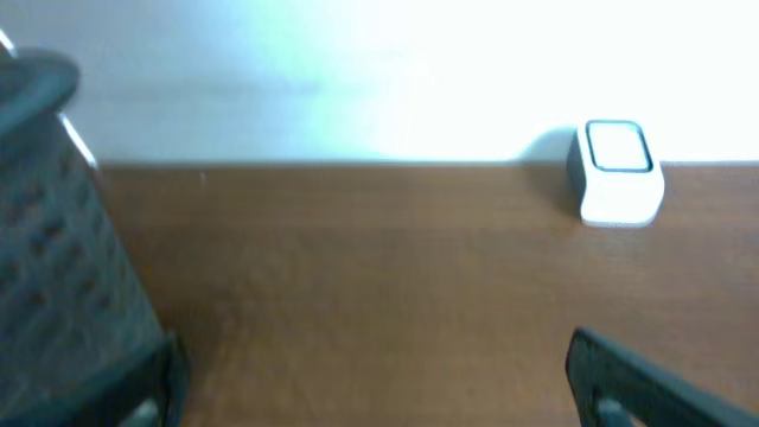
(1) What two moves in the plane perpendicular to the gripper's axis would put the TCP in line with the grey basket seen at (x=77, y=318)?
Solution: left: 19.4cm, down: 9.5cm
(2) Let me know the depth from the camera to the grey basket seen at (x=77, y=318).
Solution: approximately 24.4cm
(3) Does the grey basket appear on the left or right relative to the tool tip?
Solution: left
